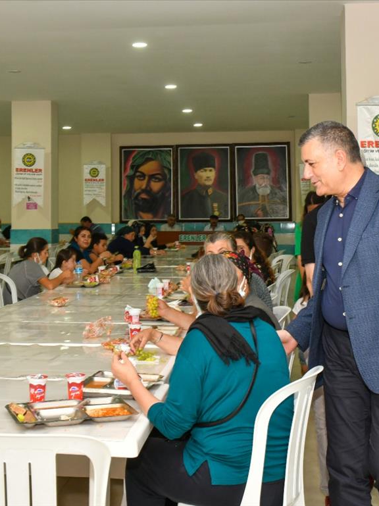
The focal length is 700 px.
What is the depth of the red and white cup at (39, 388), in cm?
206.2
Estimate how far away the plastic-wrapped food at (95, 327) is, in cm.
327.0
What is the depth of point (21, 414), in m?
1.875
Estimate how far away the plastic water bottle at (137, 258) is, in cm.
729.3
